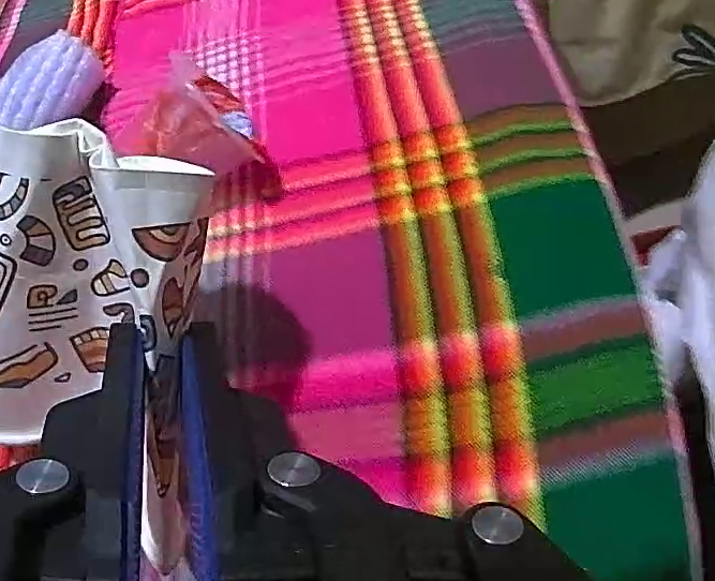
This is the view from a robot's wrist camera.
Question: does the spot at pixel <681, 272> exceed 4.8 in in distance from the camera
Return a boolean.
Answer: True

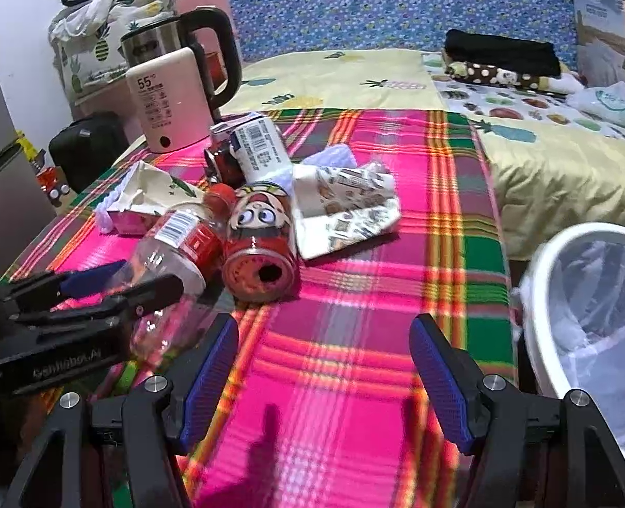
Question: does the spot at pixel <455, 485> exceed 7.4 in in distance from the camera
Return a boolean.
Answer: False

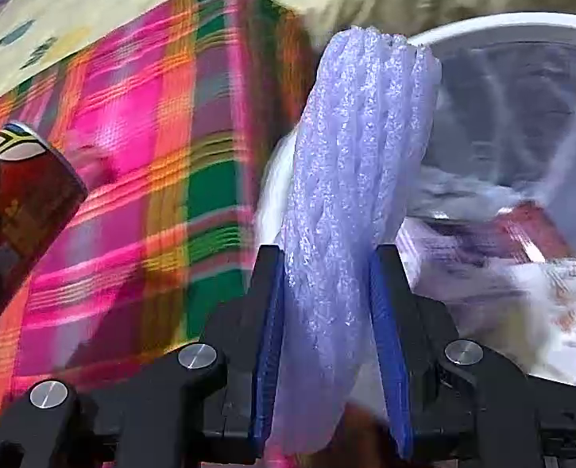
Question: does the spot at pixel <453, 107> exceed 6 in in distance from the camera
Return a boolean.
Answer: True

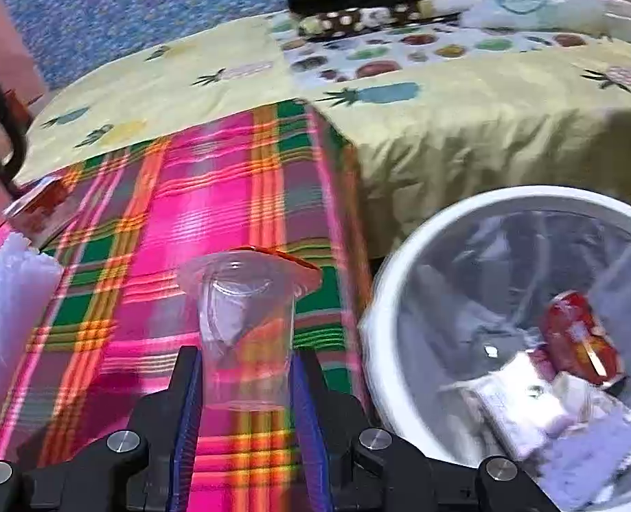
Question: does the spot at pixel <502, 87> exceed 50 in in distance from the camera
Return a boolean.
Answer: False

